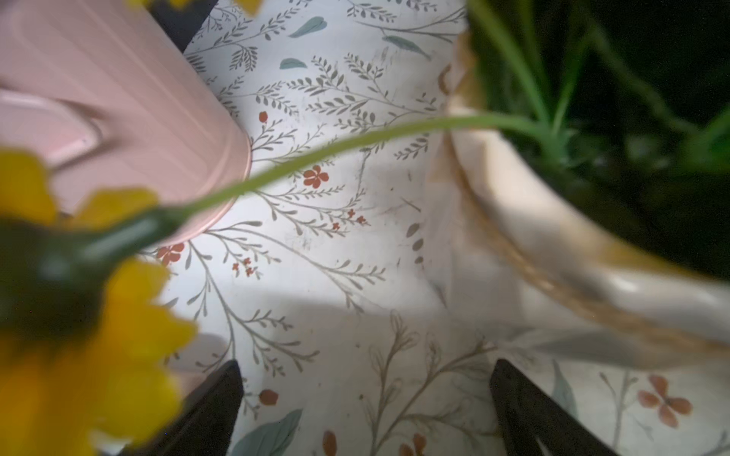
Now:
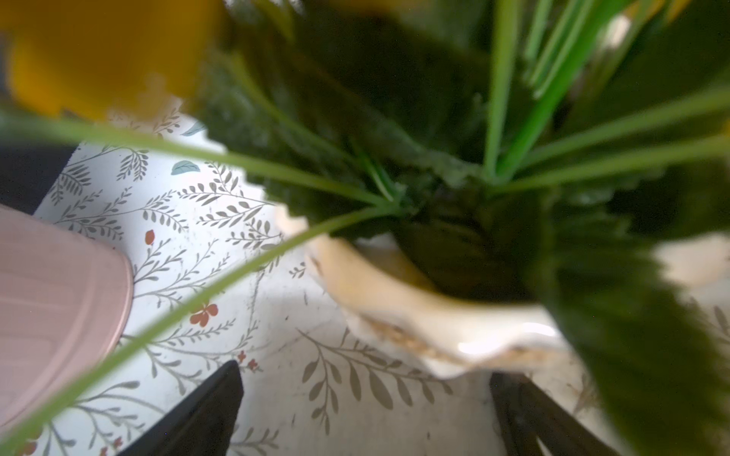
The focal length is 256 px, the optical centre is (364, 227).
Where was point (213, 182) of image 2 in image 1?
[320, 78]
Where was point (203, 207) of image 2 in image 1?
[311, 97]
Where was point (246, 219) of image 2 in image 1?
[352, 109]
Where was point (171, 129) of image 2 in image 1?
[277, 31]
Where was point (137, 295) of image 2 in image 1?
[255, 160]
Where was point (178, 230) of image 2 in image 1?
[289, 113]
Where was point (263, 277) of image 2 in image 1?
[369, 156]
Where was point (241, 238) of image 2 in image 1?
[348, 125]
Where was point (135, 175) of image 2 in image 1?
[246, 67]
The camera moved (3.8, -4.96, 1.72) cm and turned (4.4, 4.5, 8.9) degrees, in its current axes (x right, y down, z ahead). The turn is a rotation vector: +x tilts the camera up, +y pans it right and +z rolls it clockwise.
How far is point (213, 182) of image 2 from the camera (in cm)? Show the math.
Match in image 1: (320, 78)
Lens distortion: small, but non-square pixels can throw off triangulation
Depth ≈ 16.4 cm
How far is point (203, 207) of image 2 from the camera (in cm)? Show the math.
Match in image 1: (311, 97)
Lens distortion: small, but non-square pixels can throw off triangulation
Depth ≈ 15.6 cm
